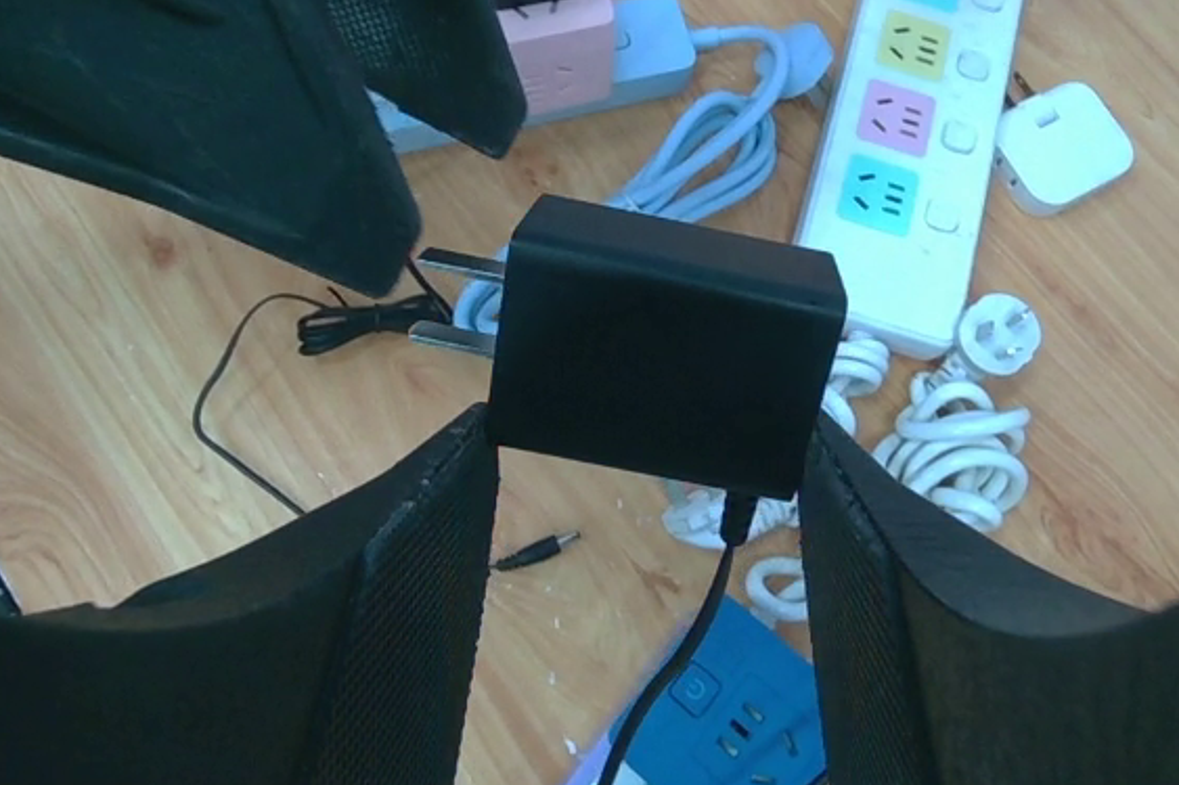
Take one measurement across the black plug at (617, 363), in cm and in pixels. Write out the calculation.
Real span ≈ 3.8 cm
Edges: (596, 463), (648, 217)
Span in the image = √((648 - 596)² + (463 - 217)²) = 251 px
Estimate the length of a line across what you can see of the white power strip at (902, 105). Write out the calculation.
Real span ≈ 7.7 cm
Edges: (836, 93), (994, 123)
Span in the image = √((994 - 836)² + (123 - 93)²) = 161 px
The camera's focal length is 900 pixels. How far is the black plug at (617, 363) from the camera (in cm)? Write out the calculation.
Distance = focal length × real span / span in the image = 900 × 3.8 / 251 = 13.6 cm
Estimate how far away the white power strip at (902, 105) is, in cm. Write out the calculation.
Distance = focal length × real span / span in the image = 900 × 7.7 / 161 = 43.0 cm
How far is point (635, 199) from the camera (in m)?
0.396
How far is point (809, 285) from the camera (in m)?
0.129
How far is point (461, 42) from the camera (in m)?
0.163
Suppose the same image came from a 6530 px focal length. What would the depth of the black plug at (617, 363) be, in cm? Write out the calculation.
Distance = focal length × real span / span in the image = 6530 × 3.8 / 251 = 98.9 cm
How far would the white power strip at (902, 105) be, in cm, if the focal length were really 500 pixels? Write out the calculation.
Distance = focal length × real span / span in the image = 500 × 7.7 / 161 = 23.9 cm
